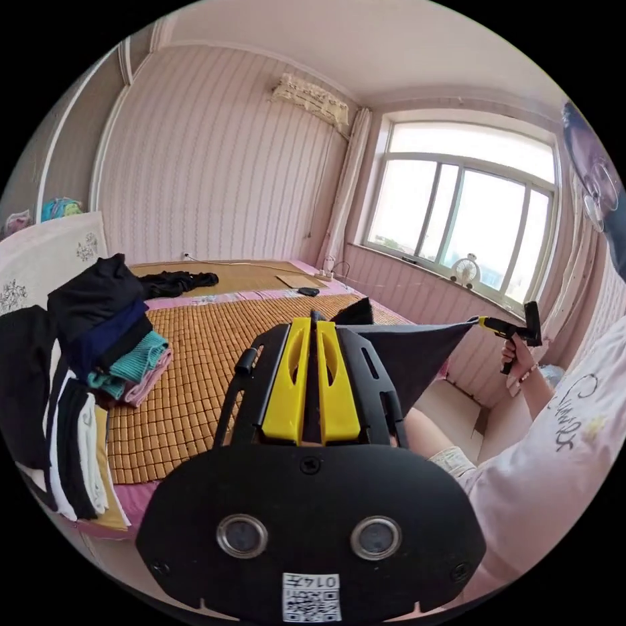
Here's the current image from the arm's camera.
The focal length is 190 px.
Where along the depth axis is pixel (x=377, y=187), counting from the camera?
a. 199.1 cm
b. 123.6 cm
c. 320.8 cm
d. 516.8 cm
a

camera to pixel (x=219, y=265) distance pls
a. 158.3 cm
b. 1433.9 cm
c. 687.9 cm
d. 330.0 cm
a

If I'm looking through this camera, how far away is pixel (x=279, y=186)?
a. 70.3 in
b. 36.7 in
a

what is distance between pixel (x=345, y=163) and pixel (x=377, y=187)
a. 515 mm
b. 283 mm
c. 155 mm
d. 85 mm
a

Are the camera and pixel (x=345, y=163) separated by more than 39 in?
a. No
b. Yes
b

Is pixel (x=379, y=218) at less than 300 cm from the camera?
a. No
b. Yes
b

